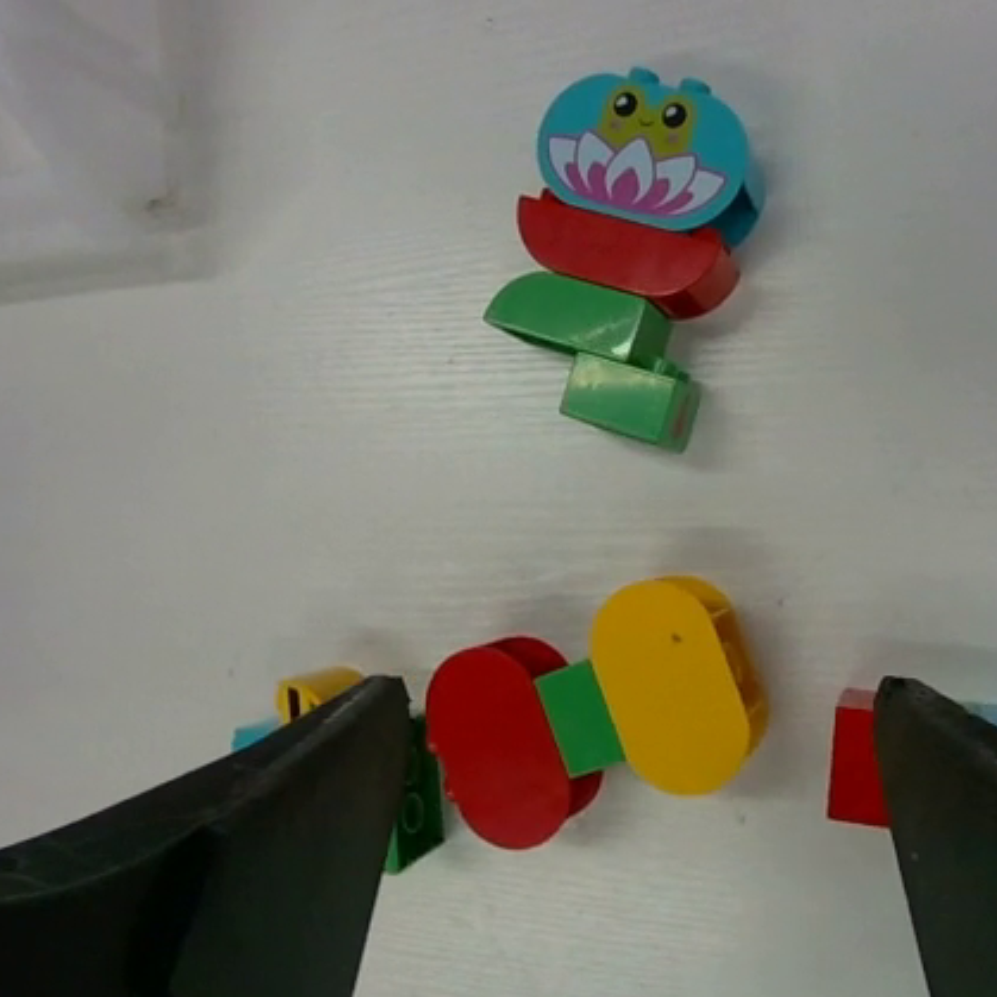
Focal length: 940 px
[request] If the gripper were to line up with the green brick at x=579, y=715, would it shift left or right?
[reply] left
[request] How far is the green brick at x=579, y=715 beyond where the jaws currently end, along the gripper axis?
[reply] 65 mm forward.
